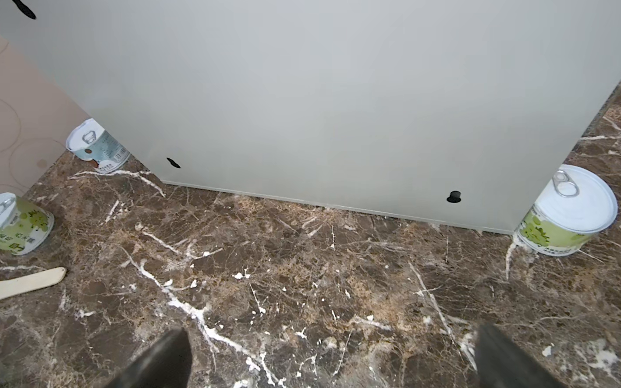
Looking at the spot at (257, 204) and the spot at (389, 358), what sits nearer the lens is the spot at (389, 358).
From the lens, the spot at (108, 358) is about 40 centimetres away.
The estimated depth of the spot at (390, 338) from the camera is 32 centimetres.
The spot at (289, 212) lies at roughly 43 centimetres from the camera.
